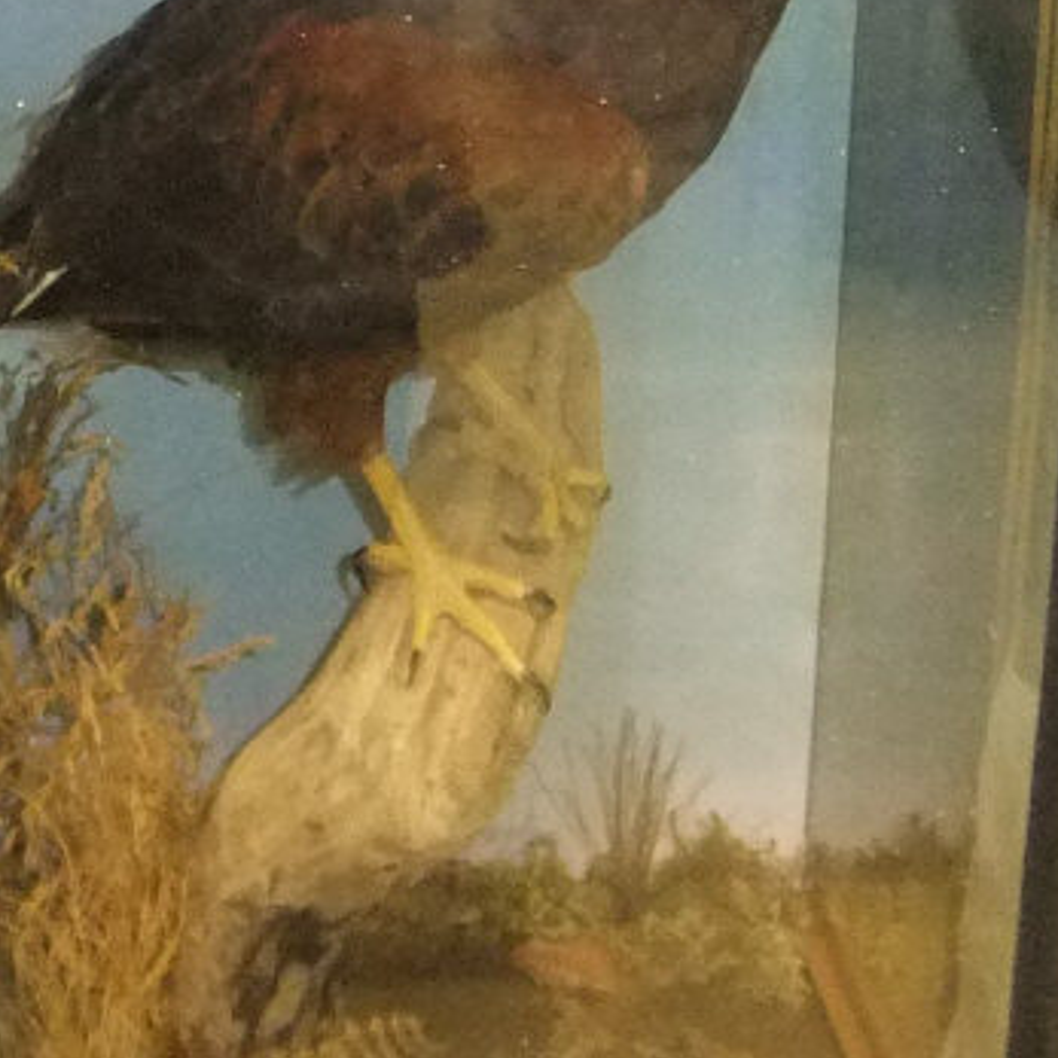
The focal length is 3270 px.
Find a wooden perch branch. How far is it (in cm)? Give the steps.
Pixel: (370, 708)
Opposite edges: (211, 1056), (589, 324)
Apparent size = sqrt((589 - 211)^2 + (1056 - 324)^2) = 824 px
Actual size ≈ 32.4 cm
Depth = focal length * actual size / apparent size = 3270 * 32.4 / 824 = 128.6 cm
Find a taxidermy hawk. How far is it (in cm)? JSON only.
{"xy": [403, 123], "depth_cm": 118.4}
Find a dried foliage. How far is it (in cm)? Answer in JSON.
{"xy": [1, 855], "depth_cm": 129.2}
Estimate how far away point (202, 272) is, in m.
1.222
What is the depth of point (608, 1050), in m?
1.296
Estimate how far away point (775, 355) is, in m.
1.415
